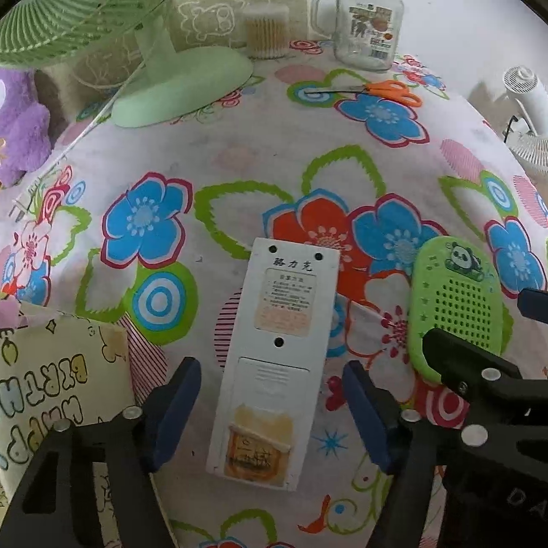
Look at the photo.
Given the flowered tablecloth seen at (x=150, y=219) and the speaker seen at (x=454, y=291), the farther one from the lens is the flowered tablecloth.
The real-world width of the white remote control seen at (x=281, y=321) is close to 4.3 centimetres.
A string stretched from the white remote control seen at (x=281, y=321) to the speaker seen at (x=454, y=291) would measure 10.4 centimetres.
